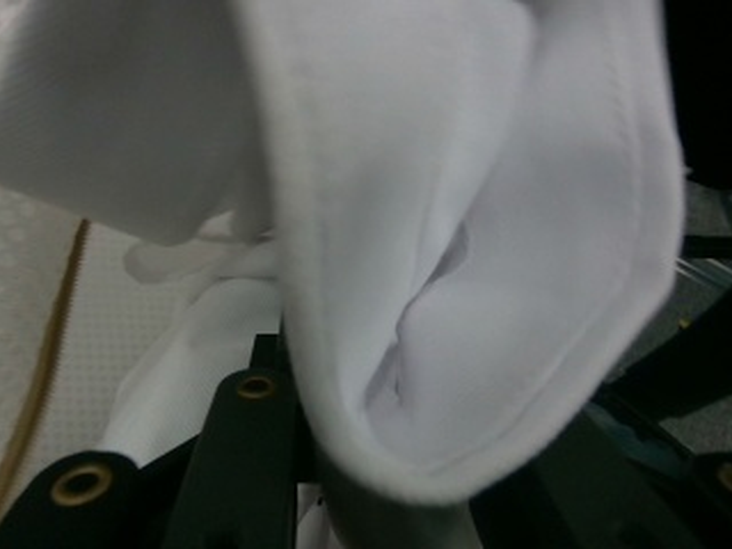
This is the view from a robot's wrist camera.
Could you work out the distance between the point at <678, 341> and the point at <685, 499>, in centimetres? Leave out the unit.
45.9

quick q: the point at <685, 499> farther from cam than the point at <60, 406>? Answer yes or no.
No

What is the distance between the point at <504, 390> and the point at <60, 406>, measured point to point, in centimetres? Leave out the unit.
15.8

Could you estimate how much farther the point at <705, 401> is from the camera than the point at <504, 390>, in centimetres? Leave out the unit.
39.4

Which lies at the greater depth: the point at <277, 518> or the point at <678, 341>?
point at <678, 341>

